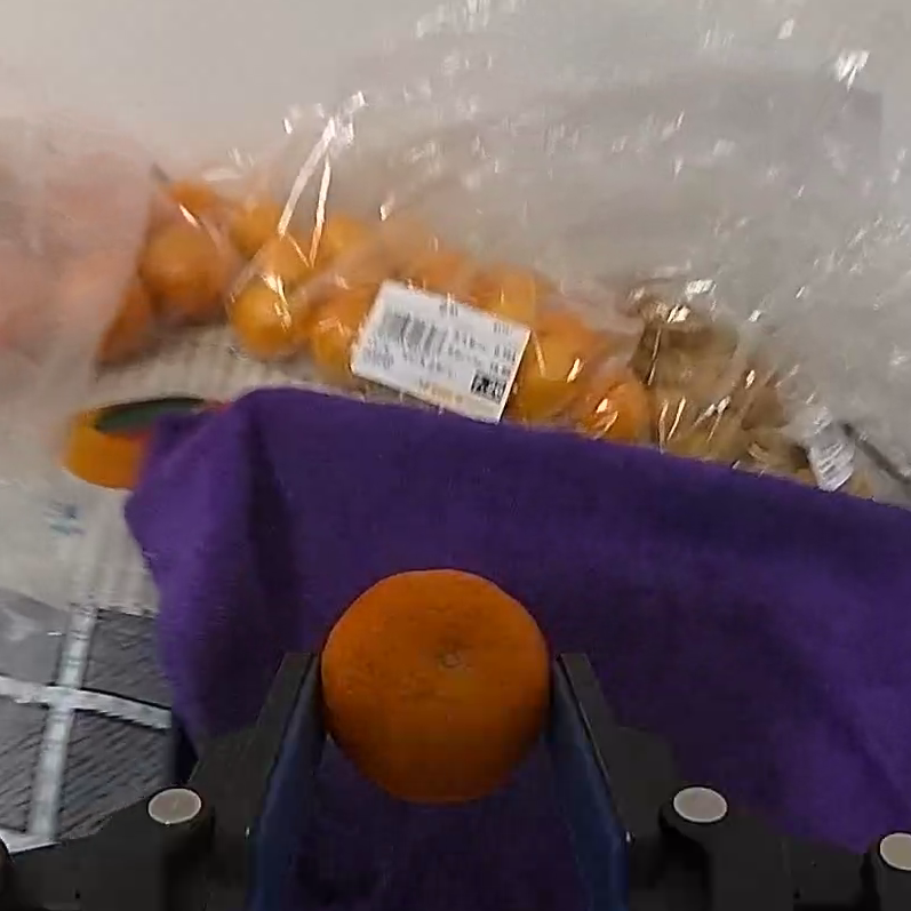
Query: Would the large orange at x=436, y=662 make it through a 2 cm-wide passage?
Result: No
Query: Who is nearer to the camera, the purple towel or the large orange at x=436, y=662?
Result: large orange
